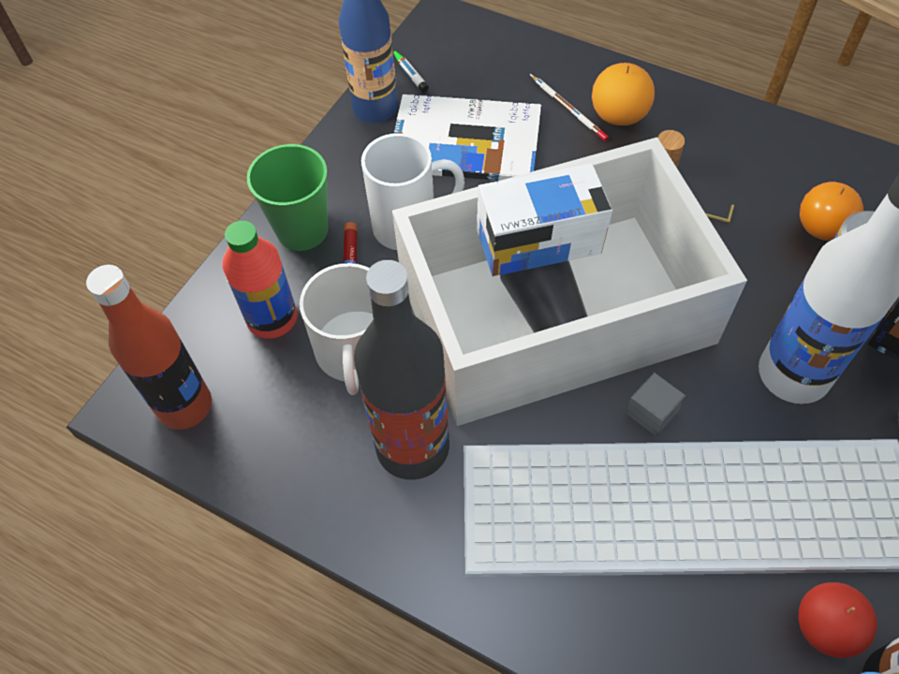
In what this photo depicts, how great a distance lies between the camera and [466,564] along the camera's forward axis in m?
0.821

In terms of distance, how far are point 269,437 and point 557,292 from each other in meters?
0.334

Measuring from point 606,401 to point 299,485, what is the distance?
329 mm

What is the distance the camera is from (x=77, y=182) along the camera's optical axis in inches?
76.16

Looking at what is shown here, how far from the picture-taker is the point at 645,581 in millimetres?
821

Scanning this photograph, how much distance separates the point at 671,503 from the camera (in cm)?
84.6

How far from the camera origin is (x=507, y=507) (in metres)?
0.845

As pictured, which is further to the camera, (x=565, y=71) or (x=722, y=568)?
(x=565, y=71)

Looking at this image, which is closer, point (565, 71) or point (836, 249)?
point (836, 249)

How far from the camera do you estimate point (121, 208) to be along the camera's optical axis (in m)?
1.892

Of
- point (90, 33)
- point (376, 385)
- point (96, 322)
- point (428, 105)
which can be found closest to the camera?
point (376, 385)

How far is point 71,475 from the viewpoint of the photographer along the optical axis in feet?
5.163

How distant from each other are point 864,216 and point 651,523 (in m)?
0.379

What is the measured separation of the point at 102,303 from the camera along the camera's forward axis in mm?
739

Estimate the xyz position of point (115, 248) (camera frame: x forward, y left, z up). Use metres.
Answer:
(1.836, 0.700, 0.186)

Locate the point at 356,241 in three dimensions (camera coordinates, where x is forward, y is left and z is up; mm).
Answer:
(1025, 109, 112)

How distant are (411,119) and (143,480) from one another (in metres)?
0.854
